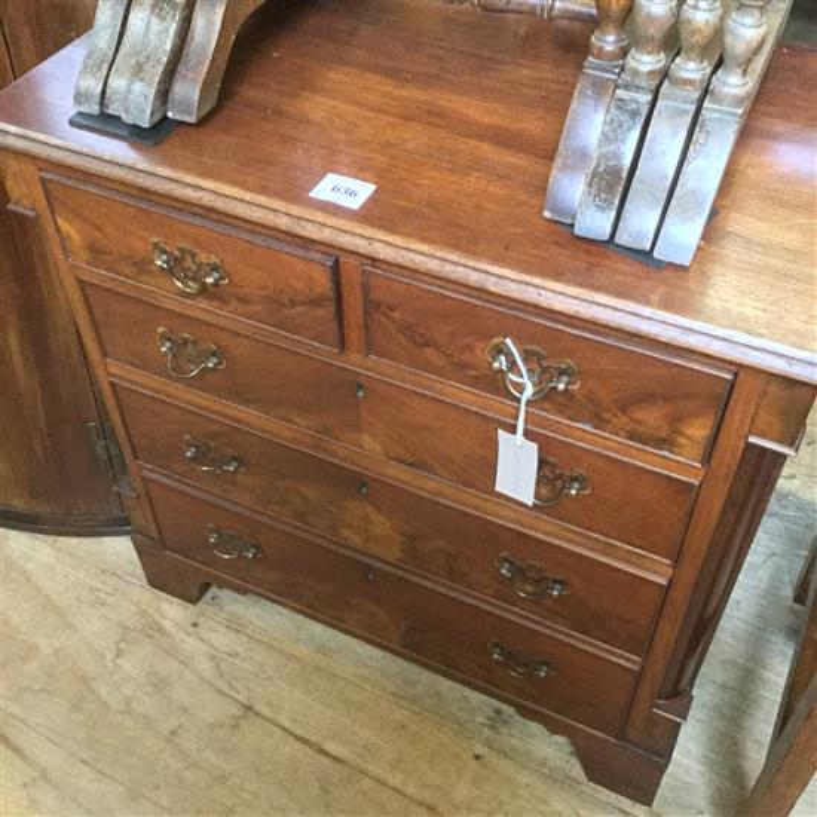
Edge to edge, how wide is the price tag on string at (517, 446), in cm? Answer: 4 centimetres.
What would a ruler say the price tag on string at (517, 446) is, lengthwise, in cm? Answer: 17 centimetres.
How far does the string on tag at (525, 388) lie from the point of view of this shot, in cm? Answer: 161 centimetres.
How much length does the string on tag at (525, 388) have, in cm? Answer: 11 centimetres.
